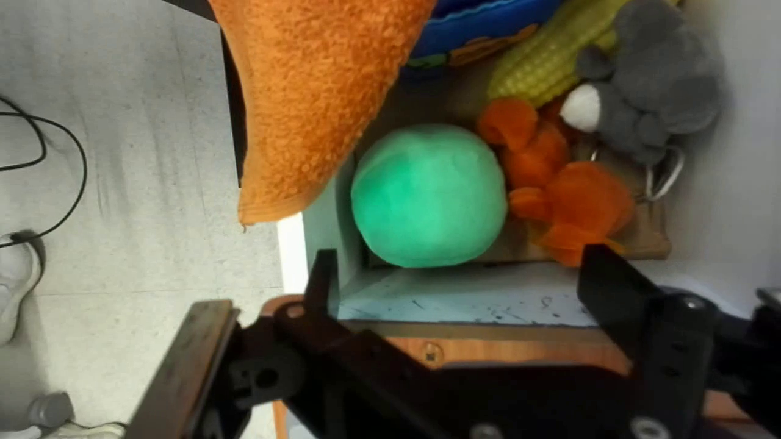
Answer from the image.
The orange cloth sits 13.2 cm from the camera.
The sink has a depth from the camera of 18.2 cm.
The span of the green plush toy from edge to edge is 6.7 cm.
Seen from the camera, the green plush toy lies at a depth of 17.6 cm.
